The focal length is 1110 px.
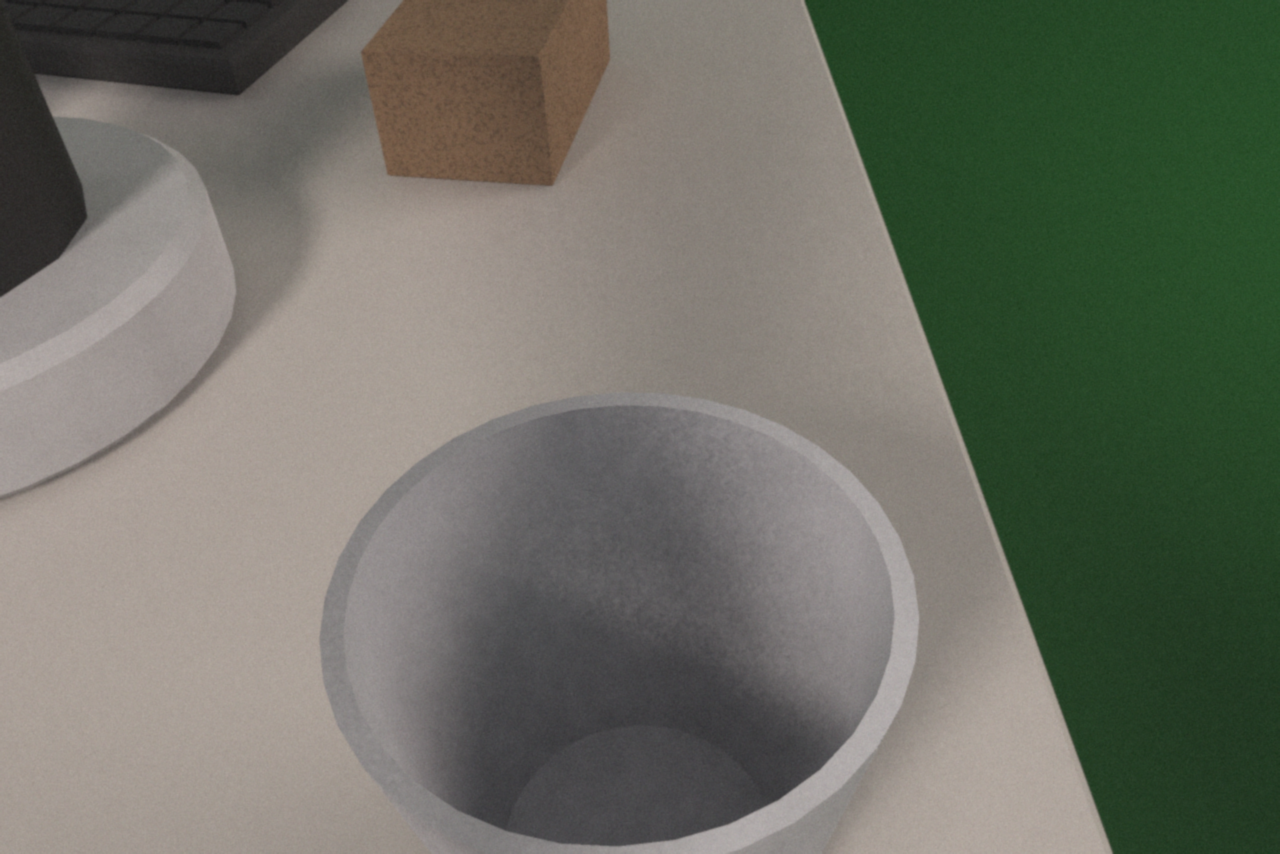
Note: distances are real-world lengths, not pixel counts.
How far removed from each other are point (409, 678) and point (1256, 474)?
114.6 cm

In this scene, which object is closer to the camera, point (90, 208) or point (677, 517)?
point (677, 517)

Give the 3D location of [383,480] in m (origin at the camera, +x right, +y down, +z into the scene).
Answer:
(-0.061, 0.013, 0.267)

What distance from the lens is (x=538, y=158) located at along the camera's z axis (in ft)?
1.165

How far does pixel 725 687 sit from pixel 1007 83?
1.734 meters

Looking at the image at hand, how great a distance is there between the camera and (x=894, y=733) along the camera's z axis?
0.695 feet

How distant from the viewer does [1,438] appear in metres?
0.254

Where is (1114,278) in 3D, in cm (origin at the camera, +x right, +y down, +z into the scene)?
(57.7, -18.0, 135.4)

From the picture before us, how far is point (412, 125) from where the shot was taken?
0.355 metres

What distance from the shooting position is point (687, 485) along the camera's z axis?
0.581ft

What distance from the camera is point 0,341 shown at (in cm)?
25.5

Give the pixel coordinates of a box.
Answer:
(485,86)

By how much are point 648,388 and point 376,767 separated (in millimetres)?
171

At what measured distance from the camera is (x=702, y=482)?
0.576 feet

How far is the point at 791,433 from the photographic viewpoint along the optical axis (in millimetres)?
164

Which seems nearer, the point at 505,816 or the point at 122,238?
the point at 505,816

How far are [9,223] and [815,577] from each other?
213 mm

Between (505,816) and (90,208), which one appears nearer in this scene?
(505,816)
